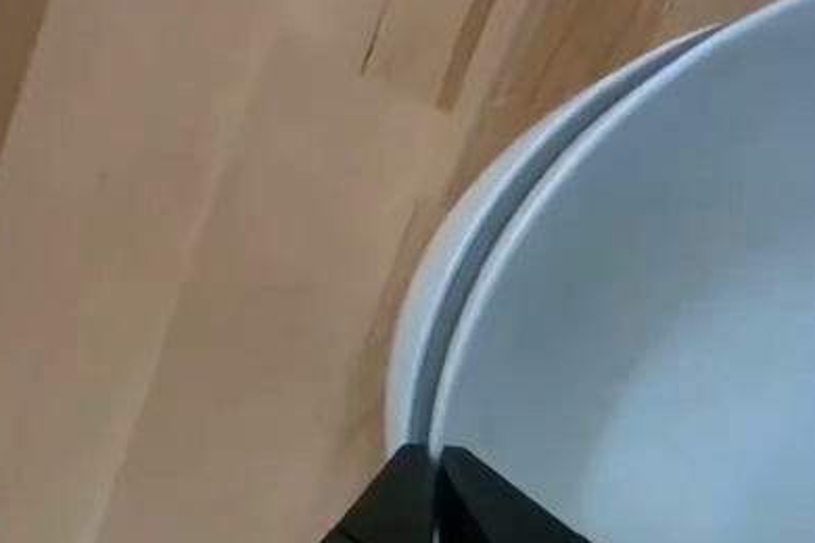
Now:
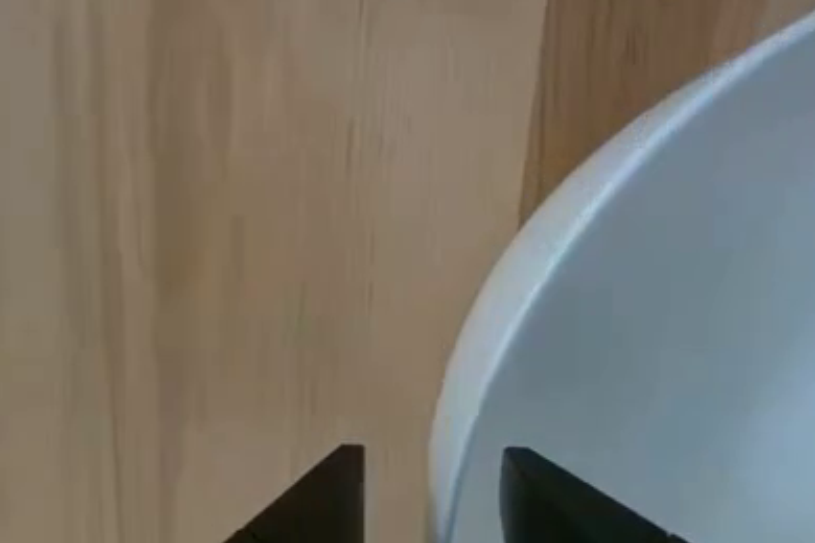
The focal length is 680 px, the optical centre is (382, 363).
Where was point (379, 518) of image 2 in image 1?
out of view
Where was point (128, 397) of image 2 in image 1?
out of view
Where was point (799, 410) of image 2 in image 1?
out of view
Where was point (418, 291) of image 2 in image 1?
out of view
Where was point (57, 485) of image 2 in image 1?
out of view
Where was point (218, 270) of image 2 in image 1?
out of view
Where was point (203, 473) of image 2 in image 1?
out of view
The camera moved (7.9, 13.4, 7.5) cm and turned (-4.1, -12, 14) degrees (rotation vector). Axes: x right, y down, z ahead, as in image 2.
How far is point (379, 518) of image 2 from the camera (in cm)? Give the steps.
In image 1: out of view, so can't triangulate
Estimated depth ≈ 15.2 cm
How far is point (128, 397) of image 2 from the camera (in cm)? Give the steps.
In image 1: out of view, so can't triangulate
Estimated depth ≈ 13.8 cm
